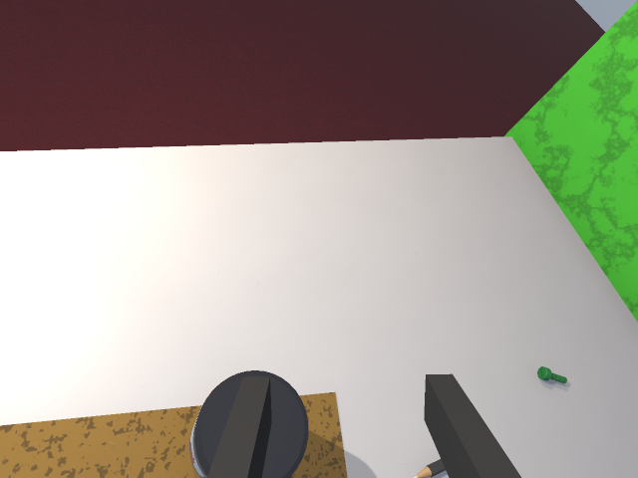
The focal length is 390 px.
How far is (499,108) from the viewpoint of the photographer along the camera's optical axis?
8.374ft

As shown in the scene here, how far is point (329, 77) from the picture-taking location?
2150 mm

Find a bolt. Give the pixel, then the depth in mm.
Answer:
(548, 375), 461 mm

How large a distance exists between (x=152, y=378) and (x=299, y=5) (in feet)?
8.584

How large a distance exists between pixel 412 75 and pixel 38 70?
1.951m

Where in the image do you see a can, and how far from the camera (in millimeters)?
[282, 429], 254 millimeters

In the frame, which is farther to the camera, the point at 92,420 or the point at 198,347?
the point at 198,347

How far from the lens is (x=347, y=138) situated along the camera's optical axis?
194.2 cm

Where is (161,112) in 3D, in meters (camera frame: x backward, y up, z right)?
(-1.664, 0.546, -0.675)

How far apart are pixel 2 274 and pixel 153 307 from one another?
13.2cm

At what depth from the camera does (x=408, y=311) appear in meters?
0.463

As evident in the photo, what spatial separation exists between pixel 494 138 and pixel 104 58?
5.700 ft

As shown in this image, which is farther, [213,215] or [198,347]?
[213,215]

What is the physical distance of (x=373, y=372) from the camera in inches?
16.17

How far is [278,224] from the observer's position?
1.533 ft

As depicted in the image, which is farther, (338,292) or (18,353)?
(338,292)

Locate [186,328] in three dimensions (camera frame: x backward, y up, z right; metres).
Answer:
(-0.375, -0.086, -0.128)

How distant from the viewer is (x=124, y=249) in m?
0.394

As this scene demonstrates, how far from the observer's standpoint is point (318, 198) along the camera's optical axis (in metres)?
0.507
